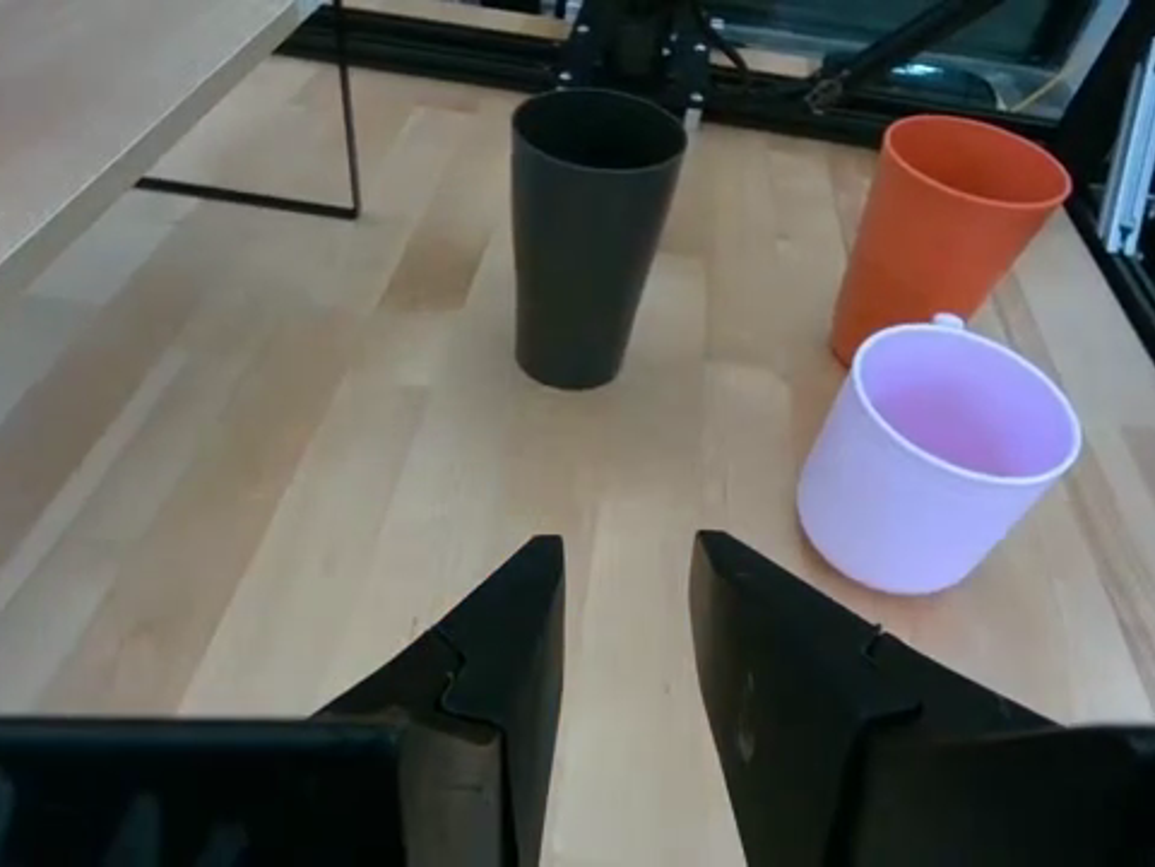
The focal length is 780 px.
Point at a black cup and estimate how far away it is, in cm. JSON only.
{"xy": [600, 145], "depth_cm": 37.3}
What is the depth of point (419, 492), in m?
0.360
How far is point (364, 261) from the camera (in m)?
0.474
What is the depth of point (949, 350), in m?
0.329
